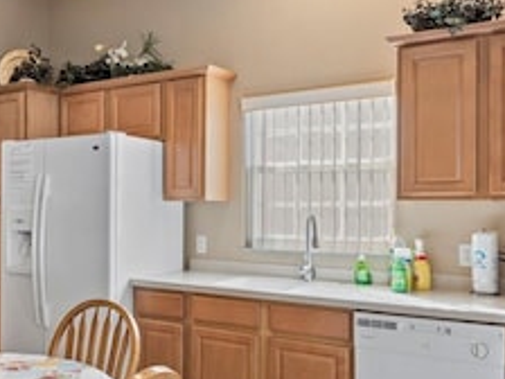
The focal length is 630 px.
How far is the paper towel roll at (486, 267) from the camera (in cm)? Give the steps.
Opposite edges: (484, 230), (484, 295)
True size ≈ 31.4 cm
Size in the image = 295 - 230 = 65 px
Distance from the camera = focal length × true size / size in the image = 630 × 31.4 / 65 = 304.3 cm
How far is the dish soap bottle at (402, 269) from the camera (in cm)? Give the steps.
Opposite edges: (401, 244), (400, 293)
True size ≈ 25.1 cm
Size in the image = √((401 - 400)² + (293 - 244)²) = 49 px
Distance from the camera = focal length × true size / size in the image = 630 × 25.1 / 49 = 322.7 cm
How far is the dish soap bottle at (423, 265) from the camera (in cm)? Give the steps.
Opposite edges: (421, 238), (420, 292)
True size ≈ 27.7 cm
Size in the image = √((421 - 420)² + (292 - 238)²) = 54 px
Distance from the camera = focal length × true size / size in the image = 630 × 27.7 / 54 = 323.2 cm
